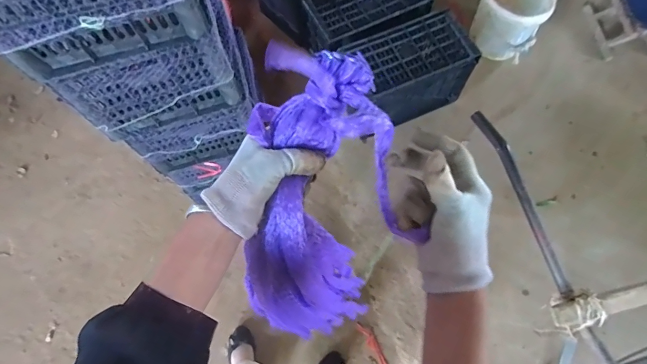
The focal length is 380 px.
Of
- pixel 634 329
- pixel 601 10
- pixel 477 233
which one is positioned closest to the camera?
pixel 477 233

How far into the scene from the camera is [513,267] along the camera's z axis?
1.362 meters

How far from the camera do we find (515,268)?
4.437 feet

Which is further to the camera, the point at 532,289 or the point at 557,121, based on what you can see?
the point at 557,121

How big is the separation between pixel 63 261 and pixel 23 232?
24.3 centimetres

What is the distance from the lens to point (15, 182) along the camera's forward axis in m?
1.574

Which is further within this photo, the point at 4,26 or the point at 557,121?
the point at 557,121

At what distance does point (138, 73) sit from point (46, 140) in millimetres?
1271

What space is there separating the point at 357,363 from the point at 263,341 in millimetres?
330

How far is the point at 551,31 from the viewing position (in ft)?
5.419

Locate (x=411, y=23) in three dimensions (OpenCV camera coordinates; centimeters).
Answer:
(31.1, -55.9, 133.7)

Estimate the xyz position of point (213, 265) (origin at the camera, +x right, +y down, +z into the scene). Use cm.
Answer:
(-10.3, 7.9, 36.2)

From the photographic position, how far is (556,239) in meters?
1.337

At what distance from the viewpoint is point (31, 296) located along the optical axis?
4.672 ft

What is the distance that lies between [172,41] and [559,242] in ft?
4.442

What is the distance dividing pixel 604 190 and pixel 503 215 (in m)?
0.352

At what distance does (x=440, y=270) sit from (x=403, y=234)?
48 millimetres

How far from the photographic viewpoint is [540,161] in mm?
1504

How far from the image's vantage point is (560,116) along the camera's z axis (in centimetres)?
157.7

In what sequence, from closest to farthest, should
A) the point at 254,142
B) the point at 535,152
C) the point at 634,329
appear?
the point at 254,142
the point at 634,329
the point at 535,152

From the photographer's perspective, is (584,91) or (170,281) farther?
(584,91)

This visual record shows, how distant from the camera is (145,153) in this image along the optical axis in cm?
91.8

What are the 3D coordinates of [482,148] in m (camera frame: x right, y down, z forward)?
(0.619, -0.130, 1.475)
